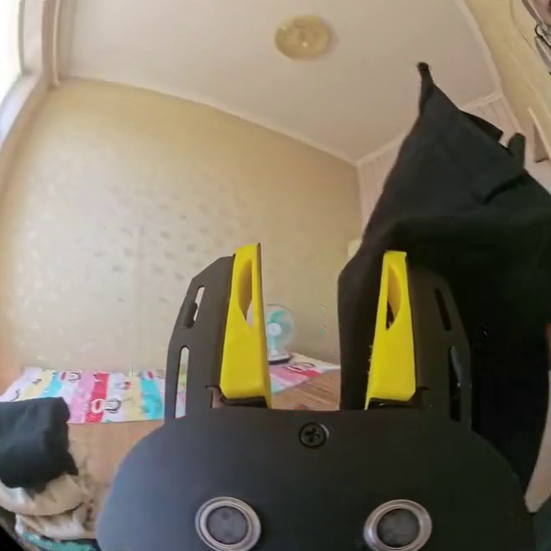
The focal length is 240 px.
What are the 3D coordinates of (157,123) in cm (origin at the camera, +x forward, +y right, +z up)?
(210.0, -136.5, 157.3)

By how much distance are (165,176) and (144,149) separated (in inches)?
15.16

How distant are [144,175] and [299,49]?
191.3 cm

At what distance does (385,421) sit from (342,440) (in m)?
0.01

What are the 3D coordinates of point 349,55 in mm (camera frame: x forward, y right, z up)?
(1565, 606, 2109)

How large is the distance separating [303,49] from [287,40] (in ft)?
0.60

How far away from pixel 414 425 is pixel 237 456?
0.04 metres

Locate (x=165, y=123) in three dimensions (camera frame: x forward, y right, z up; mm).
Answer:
(2144, -1292, 1583)

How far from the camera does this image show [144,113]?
2027 millimetres

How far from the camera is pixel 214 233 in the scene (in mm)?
2376

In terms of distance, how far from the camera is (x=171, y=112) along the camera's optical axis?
218.0cm

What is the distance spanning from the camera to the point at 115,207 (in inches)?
74.19

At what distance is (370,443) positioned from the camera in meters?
0.04

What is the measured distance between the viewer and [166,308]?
2.05 meters

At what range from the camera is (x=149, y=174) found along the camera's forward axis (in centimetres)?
205.8

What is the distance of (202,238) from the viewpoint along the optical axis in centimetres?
231.0

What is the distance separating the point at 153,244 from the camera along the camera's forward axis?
2.06m
